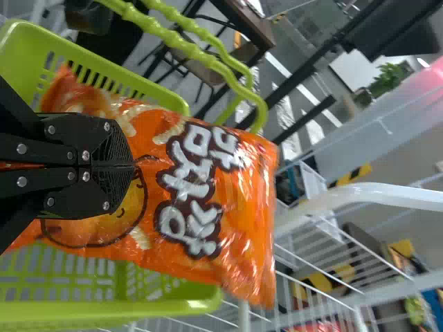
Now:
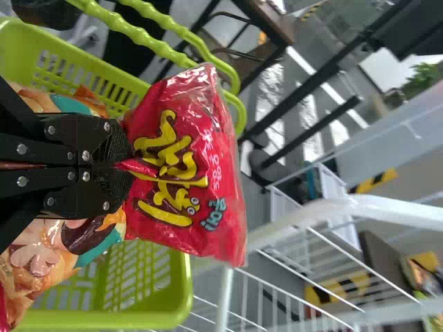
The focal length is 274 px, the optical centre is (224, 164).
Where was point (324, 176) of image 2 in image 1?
[305, 173]
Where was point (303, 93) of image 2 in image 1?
[281, 94]
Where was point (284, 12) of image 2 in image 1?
[263, 15]
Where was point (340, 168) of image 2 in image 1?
[319, 165]
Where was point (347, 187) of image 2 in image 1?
[327, 183]
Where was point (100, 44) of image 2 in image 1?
hidden
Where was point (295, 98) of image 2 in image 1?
[273, 99]
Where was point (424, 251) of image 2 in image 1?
[401, 239]
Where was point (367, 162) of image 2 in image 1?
[345, 158]
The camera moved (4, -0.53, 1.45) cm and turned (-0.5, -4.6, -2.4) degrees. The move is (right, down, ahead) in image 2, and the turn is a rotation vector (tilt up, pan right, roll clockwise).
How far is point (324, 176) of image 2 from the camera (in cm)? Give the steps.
Same point in image 1: (305, 173)
Lens distortion: small
Corrected for the turn = (305, 173) rotated by (0.5, 4.6, 2.4) degrees = (329, 175)
Parallax in x = 329 − 324 = 5 px, too small to triangulate
Depth ≈ 178.5 cm
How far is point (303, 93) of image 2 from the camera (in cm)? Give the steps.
Same point in image 1: (281, 94)
Lens distortion: small
Corrected for the turn = (281, 94) rotated by (0.5, 4.6, 2.4) degrees = (308, 93)
Parallax in x = 308 − 303 = 5 px, too small to triangulate
Depth ≈ 185.0 cm
